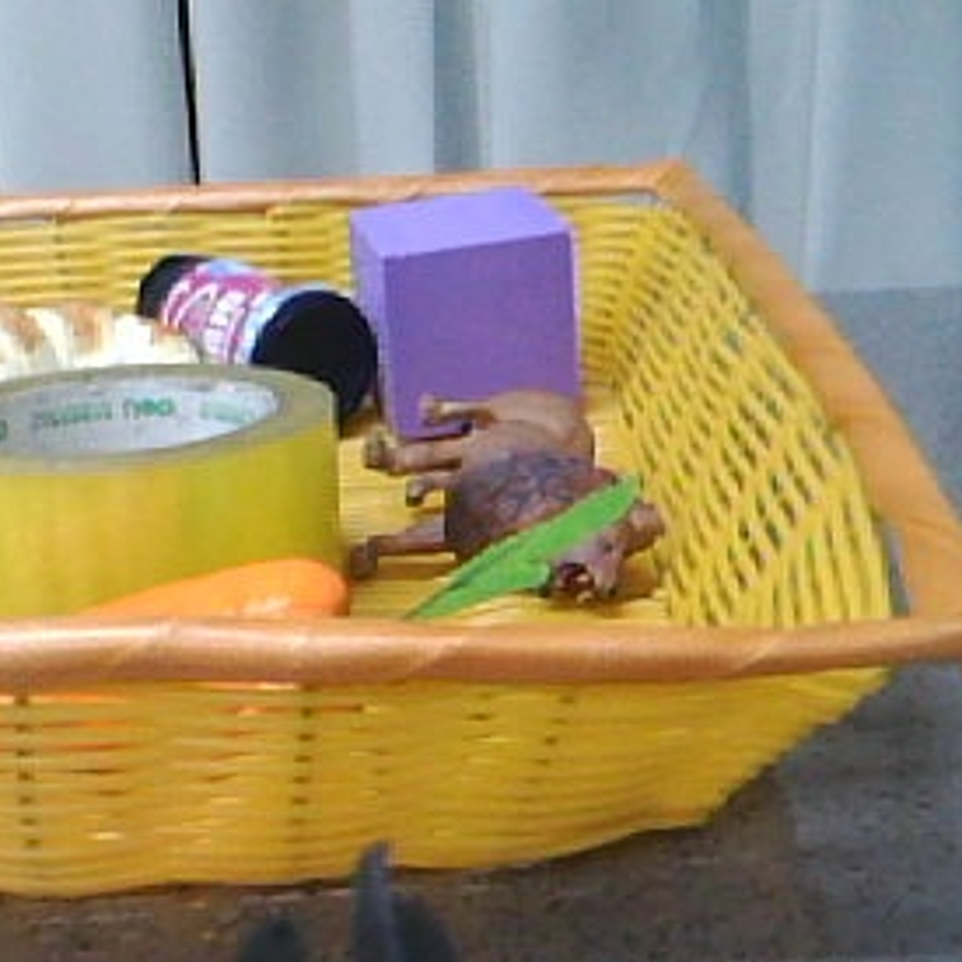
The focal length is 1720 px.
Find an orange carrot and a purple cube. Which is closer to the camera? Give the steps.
Orange carrot: at (288, 589), depth ≈ 32.3 cm
Purple cube: at (467, 281), depth ≈ 52.0 cm
Compare the depths: 32.3 < 52.0
Answer: orange carrot
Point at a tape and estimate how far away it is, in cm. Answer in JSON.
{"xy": [47, 494], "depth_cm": 37.2}
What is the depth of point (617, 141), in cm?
73.6
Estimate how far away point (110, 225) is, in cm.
61.0
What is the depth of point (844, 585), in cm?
30.8
